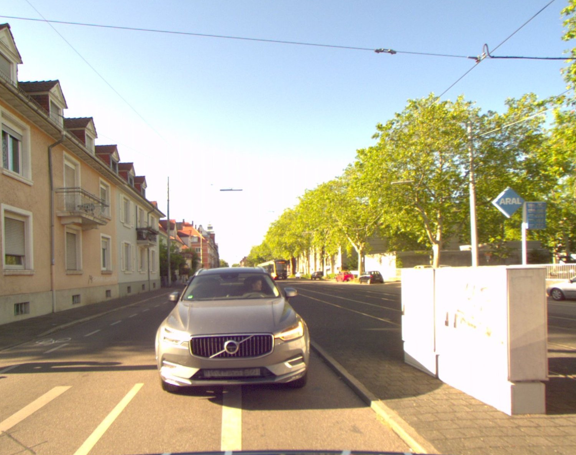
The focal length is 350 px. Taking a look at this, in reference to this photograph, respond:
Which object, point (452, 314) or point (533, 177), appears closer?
point (452, 314)

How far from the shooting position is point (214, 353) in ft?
12.1

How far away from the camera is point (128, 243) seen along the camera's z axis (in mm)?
23062

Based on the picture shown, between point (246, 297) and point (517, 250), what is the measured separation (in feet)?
168

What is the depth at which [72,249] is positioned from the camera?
48.5ft

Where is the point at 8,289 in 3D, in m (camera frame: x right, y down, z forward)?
(-9.02, 1.93, 9.73)

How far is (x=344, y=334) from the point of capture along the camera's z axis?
8427 mm

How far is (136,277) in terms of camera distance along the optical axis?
80.0 ft

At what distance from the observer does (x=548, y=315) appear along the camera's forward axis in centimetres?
354

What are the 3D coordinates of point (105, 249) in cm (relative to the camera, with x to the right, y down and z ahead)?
(-1078, 119, 1898)

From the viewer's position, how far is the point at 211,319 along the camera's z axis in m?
4.40

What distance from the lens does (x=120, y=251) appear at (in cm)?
2117

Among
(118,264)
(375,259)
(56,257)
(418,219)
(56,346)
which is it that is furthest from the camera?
(375,259)

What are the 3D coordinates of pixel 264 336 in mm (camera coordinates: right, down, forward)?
(-284, 1211, 3768)

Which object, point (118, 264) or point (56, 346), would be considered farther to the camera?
point (118, 264)

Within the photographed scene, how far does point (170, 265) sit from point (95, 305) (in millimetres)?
20787

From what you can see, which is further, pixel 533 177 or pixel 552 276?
pixel 533 177

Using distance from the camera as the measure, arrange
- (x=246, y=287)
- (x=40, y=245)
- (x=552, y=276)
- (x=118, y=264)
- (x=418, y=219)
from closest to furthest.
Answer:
(x=246, y=287) < (x=40, y=245) < (x=118, y=264) < (x=552, y=276) < (x=418, y=219)

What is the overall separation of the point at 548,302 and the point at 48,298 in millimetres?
14456

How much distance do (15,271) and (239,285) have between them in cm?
985

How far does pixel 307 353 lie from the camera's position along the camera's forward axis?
13.4 ft

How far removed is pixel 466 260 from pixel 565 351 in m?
44.1

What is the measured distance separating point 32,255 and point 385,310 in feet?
43.0
